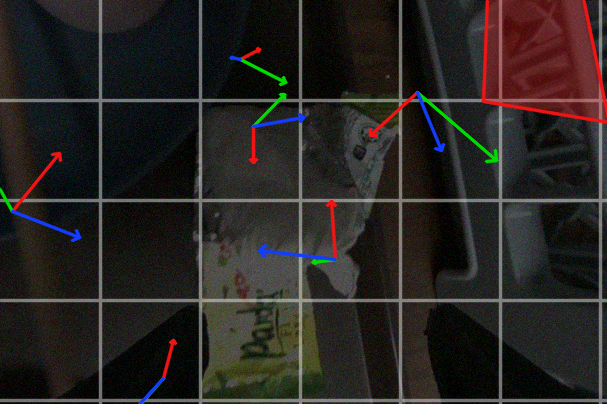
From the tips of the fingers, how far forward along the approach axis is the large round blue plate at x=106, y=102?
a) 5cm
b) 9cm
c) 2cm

b

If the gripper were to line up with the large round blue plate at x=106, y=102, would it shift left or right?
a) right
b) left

b

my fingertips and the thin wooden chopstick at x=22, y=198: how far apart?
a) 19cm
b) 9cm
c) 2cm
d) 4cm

b

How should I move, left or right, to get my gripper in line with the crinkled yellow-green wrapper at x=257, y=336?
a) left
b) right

a

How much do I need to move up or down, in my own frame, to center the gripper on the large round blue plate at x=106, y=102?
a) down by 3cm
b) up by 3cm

b

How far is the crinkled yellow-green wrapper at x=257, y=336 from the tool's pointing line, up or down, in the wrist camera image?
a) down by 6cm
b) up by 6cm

a

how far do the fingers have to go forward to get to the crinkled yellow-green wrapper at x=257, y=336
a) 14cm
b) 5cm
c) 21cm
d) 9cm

b

